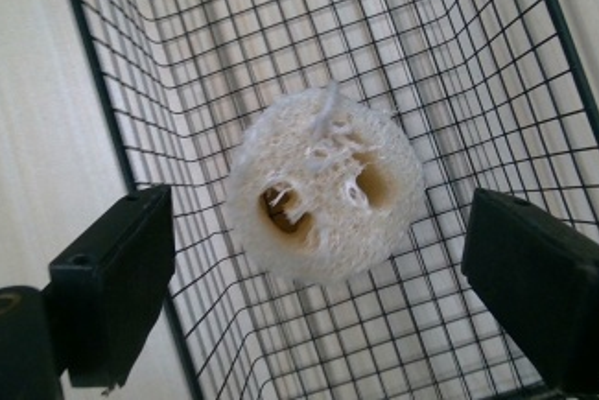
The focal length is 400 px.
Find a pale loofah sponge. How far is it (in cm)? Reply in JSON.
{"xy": [325, 192], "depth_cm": 12.4}
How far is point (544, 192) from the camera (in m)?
0.20
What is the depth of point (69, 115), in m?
0.21
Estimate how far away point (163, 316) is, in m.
0.21
